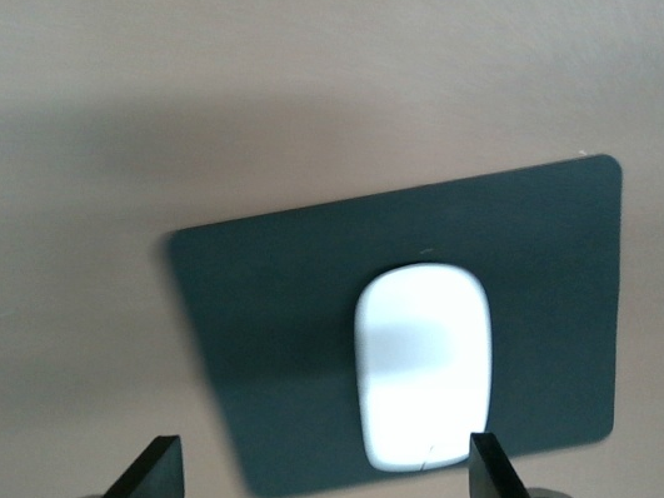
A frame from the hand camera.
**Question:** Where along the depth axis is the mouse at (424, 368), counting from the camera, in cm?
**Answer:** The mouse at (424, 368) sits about 21.9cm away.

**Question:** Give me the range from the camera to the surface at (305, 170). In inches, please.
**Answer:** Around 8.2in.

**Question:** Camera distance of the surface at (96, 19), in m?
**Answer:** Approximately 0.187m.

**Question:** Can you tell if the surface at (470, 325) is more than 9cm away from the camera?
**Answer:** yes

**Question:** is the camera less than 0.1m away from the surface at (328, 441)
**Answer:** no

